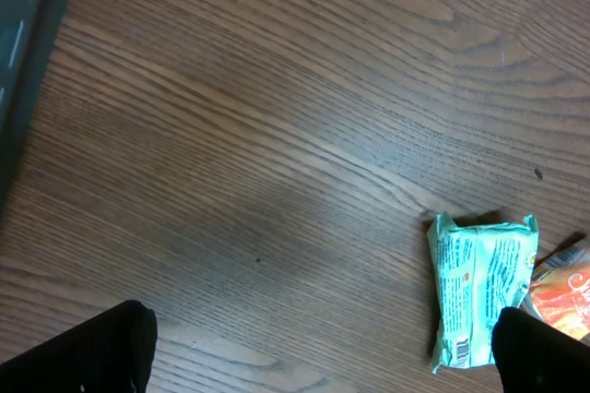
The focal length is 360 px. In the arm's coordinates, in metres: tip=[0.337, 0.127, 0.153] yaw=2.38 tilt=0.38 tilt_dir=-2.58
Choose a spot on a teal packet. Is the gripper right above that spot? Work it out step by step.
Teal packet: at (484, 254)
Spot straight below the gripper: (298, 224)
Offset right in the image ~ 0.122 m
Offset up in the image ~ -0.015 m
Image right, in the arm's axes = (cos(yaw), sin(yaw)) = (cos(2.38), sin(2.38)) = (-0.724, 0.690)
Image up, in the arm's axes = (-sin(yaw), cos(yaw)) = (-0.690, -0.724)
Move = offset right * image right + offset up * image up = 0.122 * (-0.724, 0.690) + (-0.015) * (-0.690, -0.724) = (-0.078, 0.095) m
Target = tip + move = (0.337, 0.127) + (-0.078, 0.095) = (0.259, 0.222) m
Length of the move = sqrt((-0.078)**2 + 0.095**2) = 0.123 m
Lined up (within 0.02 m)? 0.123 >= 0.02, so no
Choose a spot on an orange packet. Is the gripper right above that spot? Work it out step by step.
Orange packet: at (586, 282)
Spot straight below the gripper: (298, 224)
Offset right in the image ~ 0.201 m
Offset up in the image ~ -0.037 m
Image right, in the arm's axes = (cos(yaw), sin(yaw)) = (cos(2.38), sin(2.38)) = (-0.724, 0.690)
Image up, in the arm's axes = (-sin(yaw), cos(yaw)) = (-0.690, -0.724)
Move = offset right * image right + offset up * image up = 0.201 * (-0.724, 0.690) + (-0.037) * (-0.690, -0.724) = (-0.120, 0.165) m
Target = tip + move = (0.337, 0.127) + (-0.120, 0.165) = (0.217, 0.292) m
Length of the move = sqrt((-0.120)**2 + 0.165**2) = 0.204 m
Lined up (within 0.02 m)? 0.204 >= 0.02, so no
